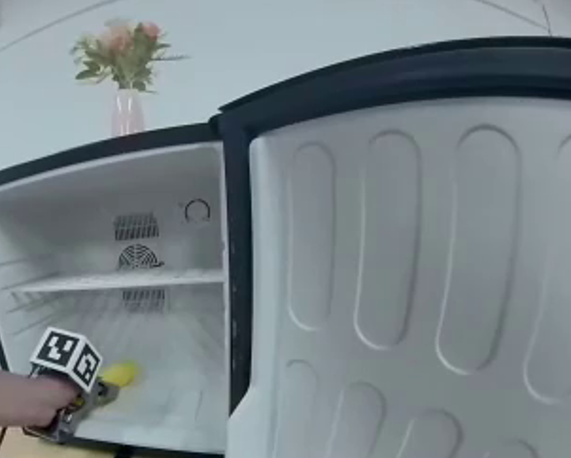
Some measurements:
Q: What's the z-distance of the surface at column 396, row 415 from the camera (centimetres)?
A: 19.7
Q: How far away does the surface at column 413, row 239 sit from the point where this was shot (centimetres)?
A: 20.0
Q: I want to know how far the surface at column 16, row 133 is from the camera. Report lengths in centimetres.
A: 92.7
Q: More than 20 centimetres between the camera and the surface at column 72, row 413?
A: yes
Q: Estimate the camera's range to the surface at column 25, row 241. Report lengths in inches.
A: 14.2
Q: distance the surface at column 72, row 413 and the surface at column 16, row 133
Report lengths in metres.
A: 1.286
